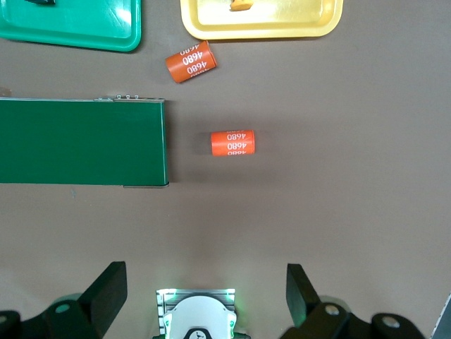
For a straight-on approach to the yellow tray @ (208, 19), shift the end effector 18 mm left and 282 mm up.
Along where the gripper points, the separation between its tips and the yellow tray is 337 mm.
